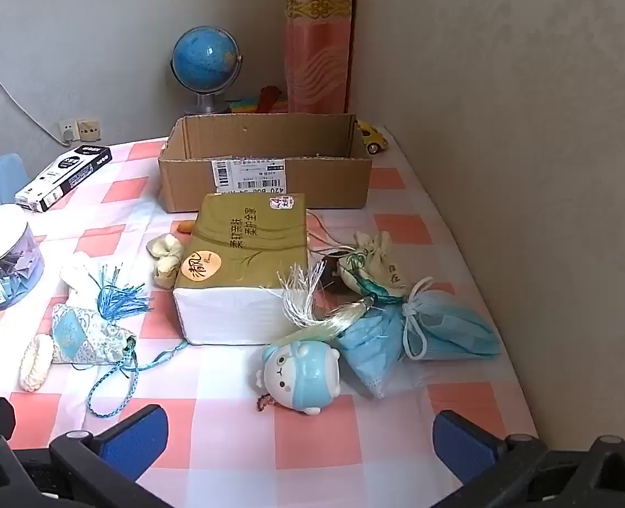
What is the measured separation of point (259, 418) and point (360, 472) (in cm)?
7.7

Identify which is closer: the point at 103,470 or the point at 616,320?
the point at 103,470

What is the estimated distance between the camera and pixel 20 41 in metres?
1.051

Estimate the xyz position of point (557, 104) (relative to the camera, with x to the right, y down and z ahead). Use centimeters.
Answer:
(17.7, -11.5, 25.0)

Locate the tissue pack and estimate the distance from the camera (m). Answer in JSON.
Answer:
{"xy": [236, 273], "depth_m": 0.286}

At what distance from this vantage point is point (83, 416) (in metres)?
0.251

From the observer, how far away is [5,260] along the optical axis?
0.318 meters

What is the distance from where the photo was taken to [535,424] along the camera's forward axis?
265 mm

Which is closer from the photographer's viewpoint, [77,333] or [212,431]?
[212,431]

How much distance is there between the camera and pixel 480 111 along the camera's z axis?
367mm

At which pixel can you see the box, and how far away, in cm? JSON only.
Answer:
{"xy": [264, 168], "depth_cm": 42.4}

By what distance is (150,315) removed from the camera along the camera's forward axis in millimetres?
334

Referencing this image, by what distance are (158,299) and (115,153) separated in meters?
0.364

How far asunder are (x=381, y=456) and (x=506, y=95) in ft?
1.019

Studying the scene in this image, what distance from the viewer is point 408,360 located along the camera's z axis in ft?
0.995

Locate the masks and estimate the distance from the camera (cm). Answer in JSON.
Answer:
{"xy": [418, 331], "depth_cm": 28.4}

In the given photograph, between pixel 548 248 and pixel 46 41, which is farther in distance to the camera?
pixel 46 41

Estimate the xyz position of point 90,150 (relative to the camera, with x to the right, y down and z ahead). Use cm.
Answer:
(-33.9, -17.1, 56.1)

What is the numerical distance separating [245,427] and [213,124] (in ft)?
1.313

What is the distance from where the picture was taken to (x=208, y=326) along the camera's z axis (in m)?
0.295
